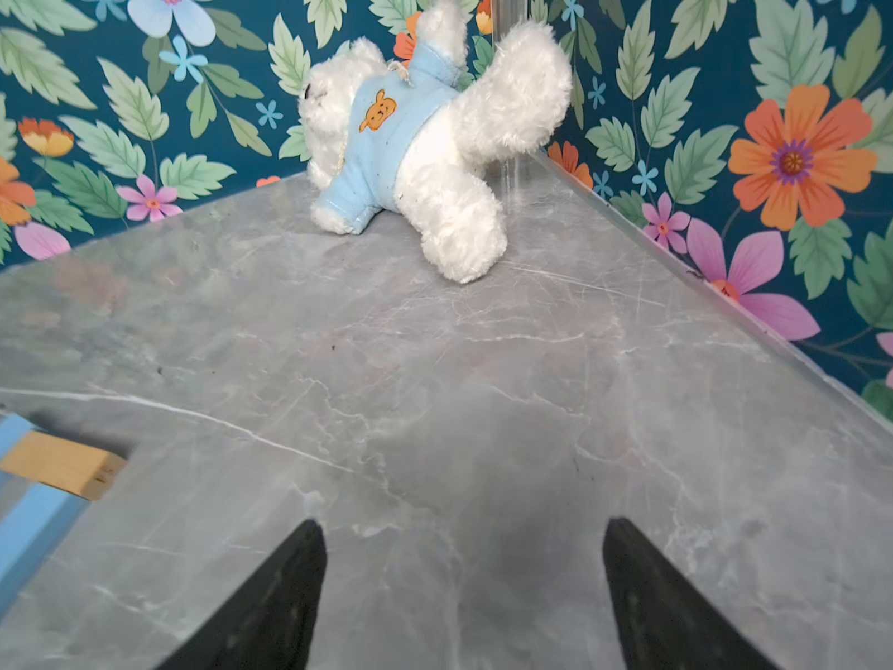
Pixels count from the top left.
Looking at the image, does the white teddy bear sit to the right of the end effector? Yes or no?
No
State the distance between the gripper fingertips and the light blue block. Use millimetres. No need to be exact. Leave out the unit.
272
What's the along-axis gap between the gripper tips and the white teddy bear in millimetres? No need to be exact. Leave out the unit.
288
